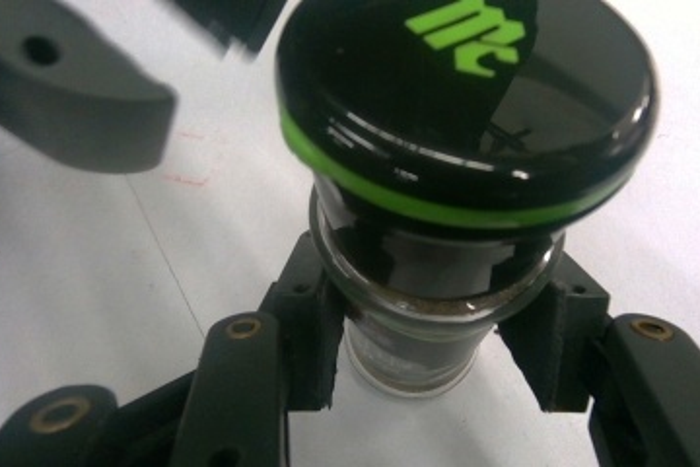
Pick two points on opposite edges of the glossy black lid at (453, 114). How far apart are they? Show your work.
Actual size ≈ 3.3 cm
Opposite edges: (282, 114), (654, 114)
Size in pixels = 654 - 282 = 372 px
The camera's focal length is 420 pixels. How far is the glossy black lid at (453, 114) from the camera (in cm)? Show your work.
Distance from the camera = focal length * actual size / size in pixels = 420 * 3.3 / 372 = 3.7 cm
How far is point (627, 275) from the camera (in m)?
0.147
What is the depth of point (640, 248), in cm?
15.2
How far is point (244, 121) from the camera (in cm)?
18.3
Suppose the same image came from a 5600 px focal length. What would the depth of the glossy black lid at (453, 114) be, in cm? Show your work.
Distance from the camera = focal length * actual size / size in pixels = 5600 * 3.3 / 372 = 49.7 cm
